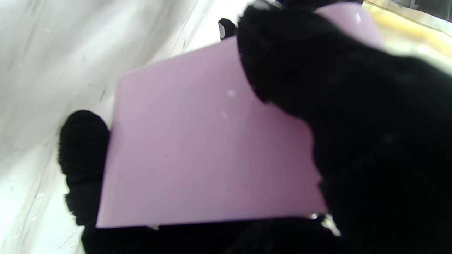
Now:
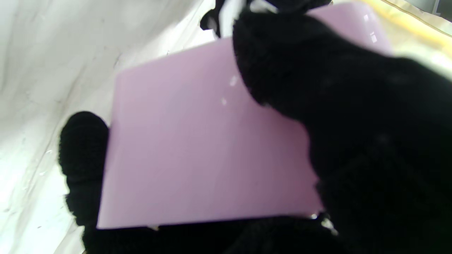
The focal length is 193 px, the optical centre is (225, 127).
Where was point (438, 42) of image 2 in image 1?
[421, 34]
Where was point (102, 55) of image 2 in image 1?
[88, 91]
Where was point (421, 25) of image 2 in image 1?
[402, 20]
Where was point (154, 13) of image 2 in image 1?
[138, 42]
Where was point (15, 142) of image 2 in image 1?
[2, 192]
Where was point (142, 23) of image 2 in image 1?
[126, 53]
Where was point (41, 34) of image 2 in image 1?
[20, 81]
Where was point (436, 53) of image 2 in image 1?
[420, 45]
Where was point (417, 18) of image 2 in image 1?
[398, 14]
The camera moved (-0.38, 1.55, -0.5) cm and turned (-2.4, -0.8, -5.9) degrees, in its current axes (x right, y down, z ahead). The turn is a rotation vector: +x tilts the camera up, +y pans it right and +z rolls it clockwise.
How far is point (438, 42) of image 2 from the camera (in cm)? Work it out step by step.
Same point in image 1: (421, 34)
Lens distortion: too large to triangulate
Estimated depth ≈ 80.7 cm
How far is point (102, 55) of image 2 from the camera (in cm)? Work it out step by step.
Same point in image 1: (88, 91)
Lens distortion: small
Without the rotation = (88, 91) rotated by (2.4, 0.8, 5.9) degrees = (95, 69)
Shift in y = 69 − 55 = 14 px
Pixels from centre = 69 − 127 = -58 px
Depth = (focal length × move down − pixels from centre × move ahead) / shift = (193 × 1.55 − (-58) × (-0.5)) / 14 = (299.15 − 29) / 14 = 270.15 / 14 = 19.3 cm
